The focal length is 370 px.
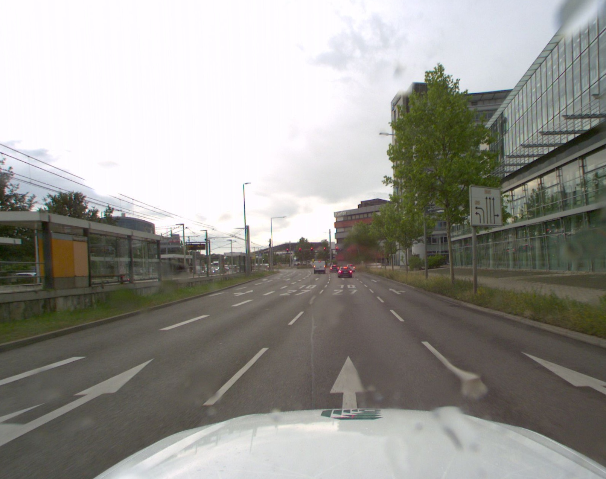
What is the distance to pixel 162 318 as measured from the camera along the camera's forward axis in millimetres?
12422

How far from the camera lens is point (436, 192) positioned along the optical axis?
761 inches

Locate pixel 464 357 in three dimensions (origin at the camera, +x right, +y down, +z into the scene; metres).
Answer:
(2.71, 1.96, 5.70)

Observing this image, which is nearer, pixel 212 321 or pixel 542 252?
pixel 212 321

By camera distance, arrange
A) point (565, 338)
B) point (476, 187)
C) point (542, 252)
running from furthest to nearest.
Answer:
point (542, 252) > point (476, 187) > point (565, 338)

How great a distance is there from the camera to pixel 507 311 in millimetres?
10216

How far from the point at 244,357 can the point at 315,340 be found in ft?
6.12

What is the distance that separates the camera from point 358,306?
14604 millimetres

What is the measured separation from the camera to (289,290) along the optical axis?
25.0 meters

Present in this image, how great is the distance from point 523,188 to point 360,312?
82.5ft

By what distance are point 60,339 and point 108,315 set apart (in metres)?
3.44

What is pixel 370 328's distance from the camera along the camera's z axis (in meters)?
9.15

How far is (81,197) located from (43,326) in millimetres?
52533

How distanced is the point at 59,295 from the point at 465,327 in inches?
539

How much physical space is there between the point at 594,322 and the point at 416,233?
2857 centimetres

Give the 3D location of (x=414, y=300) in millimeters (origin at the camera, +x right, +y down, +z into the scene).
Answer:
(5247, 2840, 16419)

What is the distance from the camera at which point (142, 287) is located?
66.9ft

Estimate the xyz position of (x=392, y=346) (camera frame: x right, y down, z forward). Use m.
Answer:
(1.74, 2.06, 6.80)

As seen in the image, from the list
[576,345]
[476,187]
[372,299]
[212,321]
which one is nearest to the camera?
[576,345]

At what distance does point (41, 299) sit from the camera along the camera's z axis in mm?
13126

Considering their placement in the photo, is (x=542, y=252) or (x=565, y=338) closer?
(x=565, y=338)

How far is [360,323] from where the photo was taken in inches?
388

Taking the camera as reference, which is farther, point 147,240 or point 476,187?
point 147,240
